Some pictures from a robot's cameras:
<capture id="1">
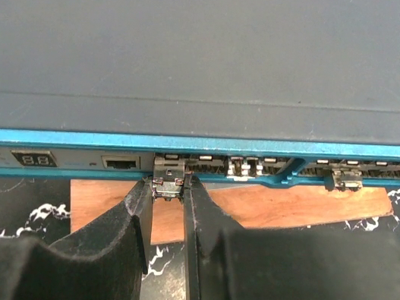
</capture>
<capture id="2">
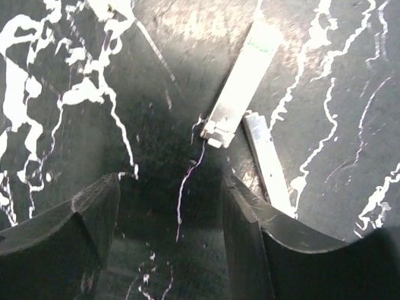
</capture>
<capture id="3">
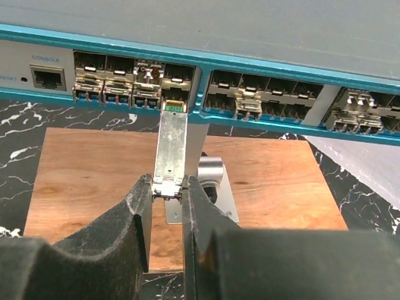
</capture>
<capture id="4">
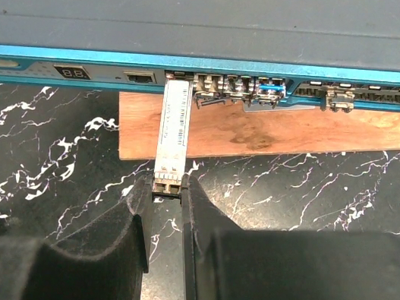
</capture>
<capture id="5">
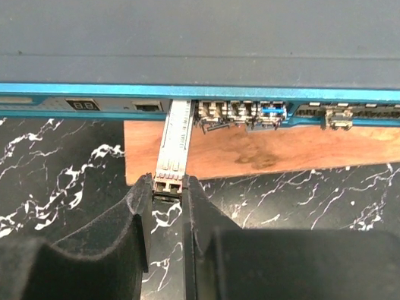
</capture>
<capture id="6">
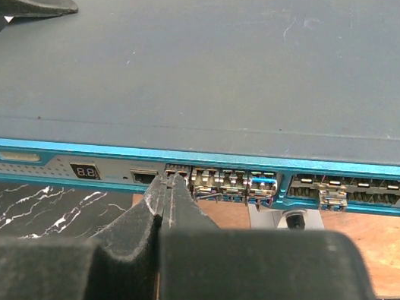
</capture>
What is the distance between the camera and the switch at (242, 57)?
About 21 centimetres.

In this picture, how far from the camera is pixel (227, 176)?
About 17 centimetres.

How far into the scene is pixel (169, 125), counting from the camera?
About 18 centimetres.

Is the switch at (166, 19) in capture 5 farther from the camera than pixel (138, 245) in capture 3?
Yes.

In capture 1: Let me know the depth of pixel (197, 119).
About 13 centimetres.

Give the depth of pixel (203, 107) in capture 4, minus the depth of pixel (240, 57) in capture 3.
30 centimetres.

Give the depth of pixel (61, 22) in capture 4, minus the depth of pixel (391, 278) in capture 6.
-28 centimetres.

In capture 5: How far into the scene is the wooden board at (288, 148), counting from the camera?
About 46 centimetres.

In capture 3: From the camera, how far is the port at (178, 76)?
About 16 centimetres.

